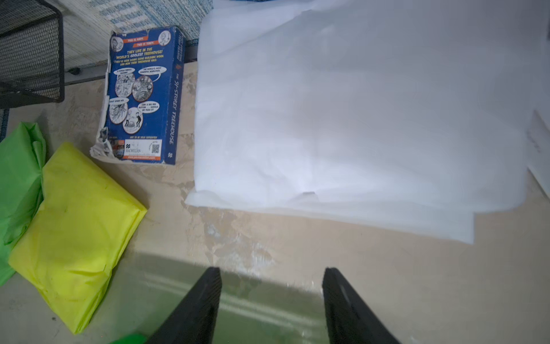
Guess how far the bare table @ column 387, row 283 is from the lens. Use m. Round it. 0.21 metres
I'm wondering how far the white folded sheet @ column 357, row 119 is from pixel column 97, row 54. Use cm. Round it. 48 centimetres
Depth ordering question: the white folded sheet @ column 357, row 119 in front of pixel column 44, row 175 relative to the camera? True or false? True
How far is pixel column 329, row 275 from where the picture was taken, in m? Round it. 0.09 metres
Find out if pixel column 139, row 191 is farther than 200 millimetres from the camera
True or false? True
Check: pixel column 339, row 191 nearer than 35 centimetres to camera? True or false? True
